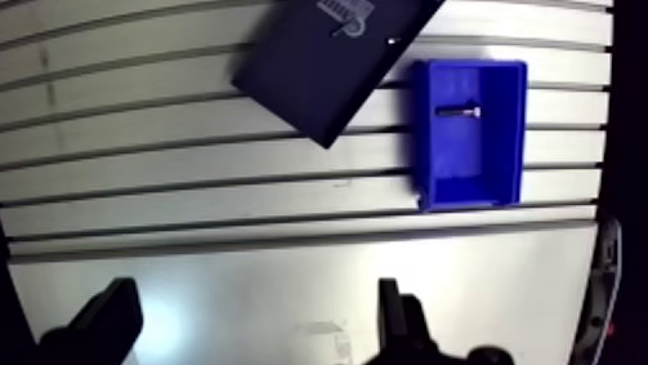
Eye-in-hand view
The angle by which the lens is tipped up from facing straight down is 16 deg.
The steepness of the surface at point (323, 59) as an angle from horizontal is 2 deg.
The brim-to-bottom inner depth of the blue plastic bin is 2.8 inches.
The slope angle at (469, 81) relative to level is 3 deg.
